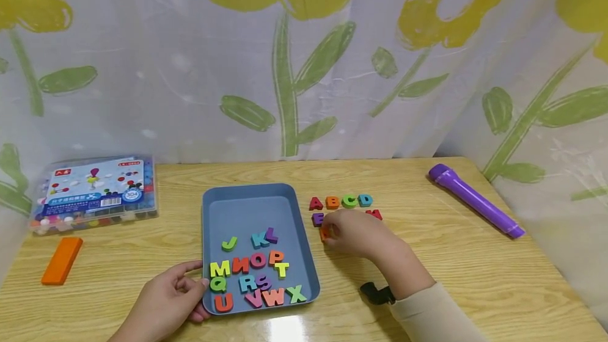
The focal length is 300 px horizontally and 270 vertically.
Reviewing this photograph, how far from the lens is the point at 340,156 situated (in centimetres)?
75.4

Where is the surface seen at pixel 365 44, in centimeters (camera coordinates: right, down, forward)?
(10.4, -24.0, 53.5)

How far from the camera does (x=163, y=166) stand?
0.68m

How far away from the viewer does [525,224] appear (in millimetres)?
668

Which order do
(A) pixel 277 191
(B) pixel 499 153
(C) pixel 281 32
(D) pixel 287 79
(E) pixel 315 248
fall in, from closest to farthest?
(C) pixel 281 32 < (D) pixel 287 79 < (E) pixel 315 248 < (A) pixel 277 191 < (B) pixel 499 153

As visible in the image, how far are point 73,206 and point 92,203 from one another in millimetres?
30

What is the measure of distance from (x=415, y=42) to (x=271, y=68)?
0.25 m

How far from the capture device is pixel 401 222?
25.13 inches

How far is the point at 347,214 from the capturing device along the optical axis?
523 mm

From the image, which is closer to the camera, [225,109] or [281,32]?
[281,32]

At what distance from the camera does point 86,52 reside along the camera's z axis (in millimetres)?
428

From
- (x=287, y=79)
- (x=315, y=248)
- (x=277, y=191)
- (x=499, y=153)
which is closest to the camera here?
(x=287, y=79)

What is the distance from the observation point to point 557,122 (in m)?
0.61

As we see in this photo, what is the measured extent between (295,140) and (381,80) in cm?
22.2

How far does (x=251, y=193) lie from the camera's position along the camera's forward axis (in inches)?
24.48

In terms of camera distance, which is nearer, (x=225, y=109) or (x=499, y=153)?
(x=225, y=109)

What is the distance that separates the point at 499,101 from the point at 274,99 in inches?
20.91

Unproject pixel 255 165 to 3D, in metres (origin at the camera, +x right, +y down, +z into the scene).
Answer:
(-0.117, -0.015, 0.717)

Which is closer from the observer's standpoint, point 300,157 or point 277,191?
point 277,191

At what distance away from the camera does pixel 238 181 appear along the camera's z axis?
2.203ft

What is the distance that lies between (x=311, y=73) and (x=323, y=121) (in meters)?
0.14

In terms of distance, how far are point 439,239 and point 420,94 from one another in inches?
13.09

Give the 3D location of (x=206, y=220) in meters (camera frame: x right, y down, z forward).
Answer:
(-0.196, 0.111, 0.580)
